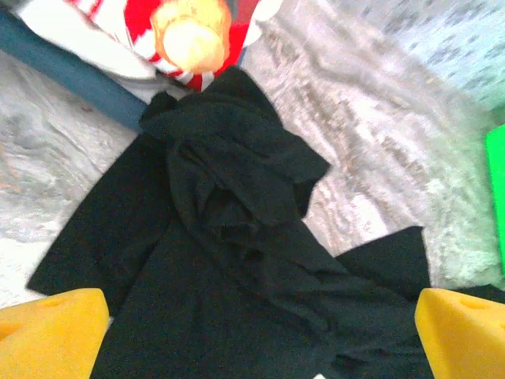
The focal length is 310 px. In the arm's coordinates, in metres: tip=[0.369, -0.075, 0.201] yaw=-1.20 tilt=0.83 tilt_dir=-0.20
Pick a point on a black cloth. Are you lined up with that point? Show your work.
Black cloth: at (219, 284)
Going straight down, the gripper lands at: (144, 277)
Offset right in the image ~ 0.065 m
Offset up in the image ~ -0.007 m
Image right, in the arm's axes = (cos(yaw), sin(yaw)) = (cos(-1.20), sin(-1.20)) = (0.362, -0.932)
Image up, in the arm's axes = (-sin(yaw), cos(yaw)) = (0.932, 0.362)
Move = offset right * image right + offset up * image up = 0.065 * (0.362, -0.932) + (-0.007) * (0.932, 0.362) = (0.017, -0.063) m
Goal = tip + move = (0.369, -0.075) + (0.017, -0.063) = (0.386, -0.138) m
Length of the move = sqrt(0.017**2 + (-0.063)**2) = 0.065 m
Lined up (within 0.02 m)? 0.065 >= 0.02, so no
